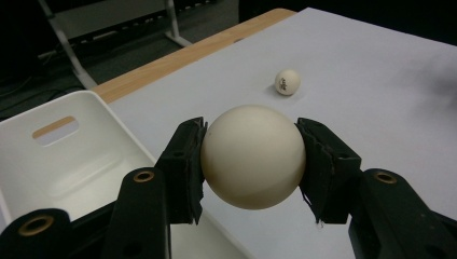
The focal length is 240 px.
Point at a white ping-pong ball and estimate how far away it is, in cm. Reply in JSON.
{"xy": [252, 155], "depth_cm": 7.9}
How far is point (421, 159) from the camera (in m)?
0.29
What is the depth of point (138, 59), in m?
1.74
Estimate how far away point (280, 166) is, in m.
0.08
